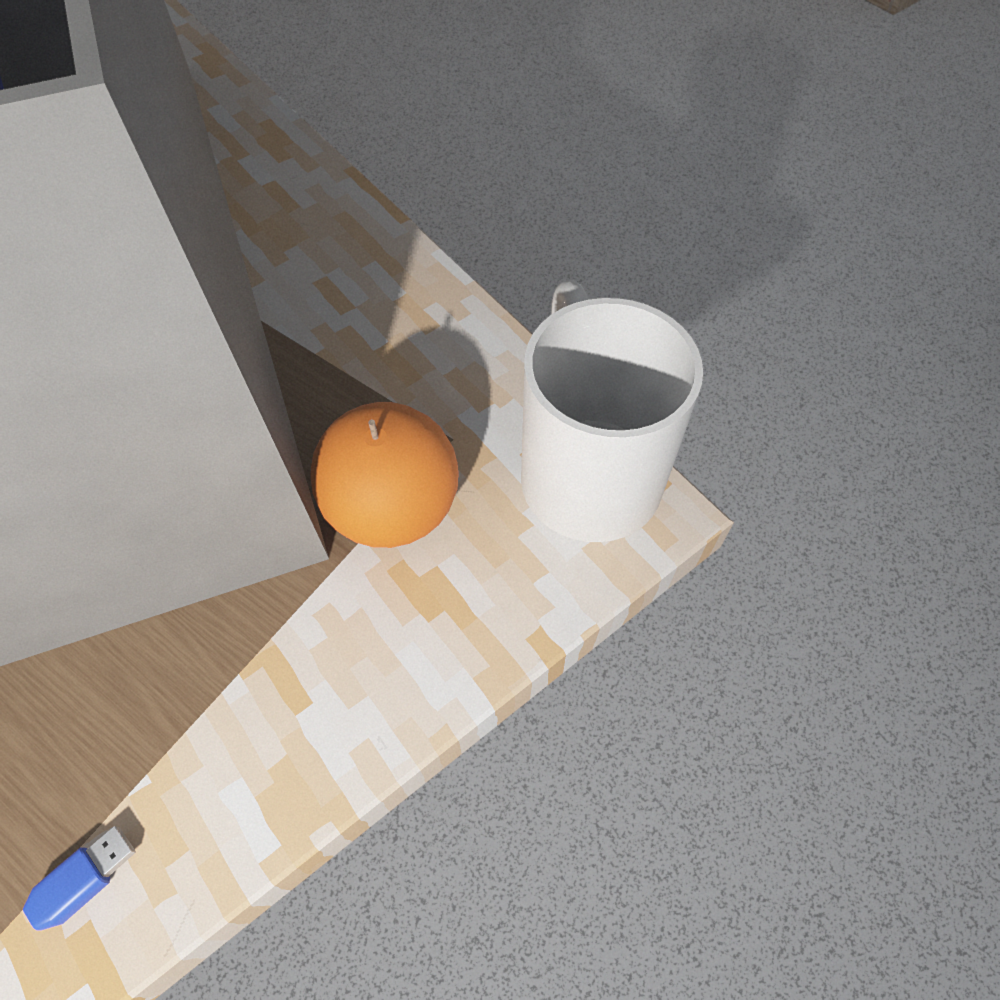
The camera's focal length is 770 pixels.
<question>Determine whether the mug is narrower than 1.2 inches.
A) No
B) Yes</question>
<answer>A</answer>
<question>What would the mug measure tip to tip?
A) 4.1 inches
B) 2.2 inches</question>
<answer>A</answer>
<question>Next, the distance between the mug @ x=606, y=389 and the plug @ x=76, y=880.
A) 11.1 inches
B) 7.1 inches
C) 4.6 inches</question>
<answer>A</answer>
